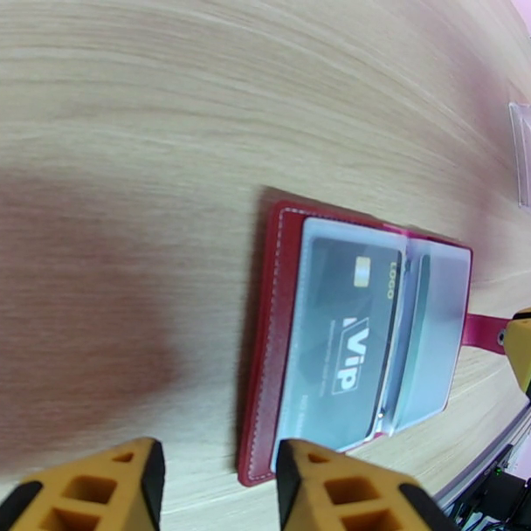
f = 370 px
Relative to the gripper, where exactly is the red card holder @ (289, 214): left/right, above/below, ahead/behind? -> 0.022 meters to the right / 0.048 meters up / 0.053 meters forward
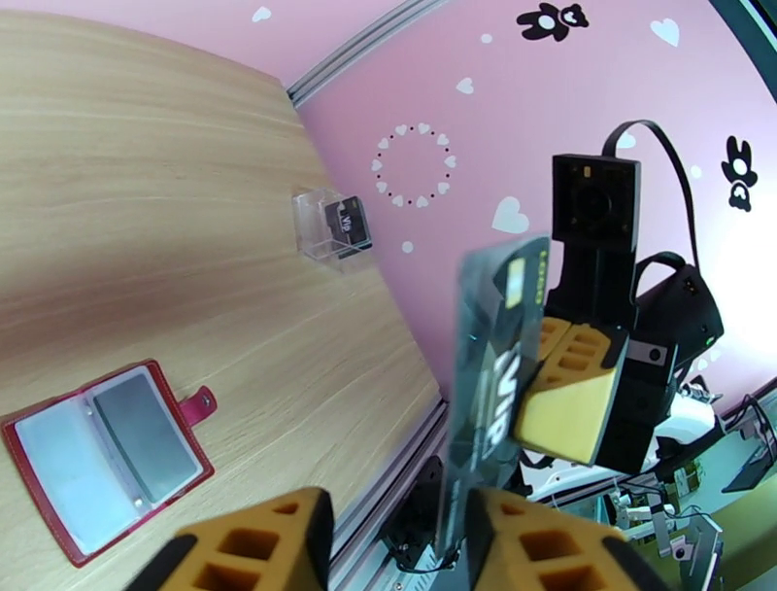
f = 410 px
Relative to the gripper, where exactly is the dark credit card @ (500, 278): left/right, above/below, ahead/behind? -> 0.021 meters to the right / 0.050 meters up / 0.020 meters forward
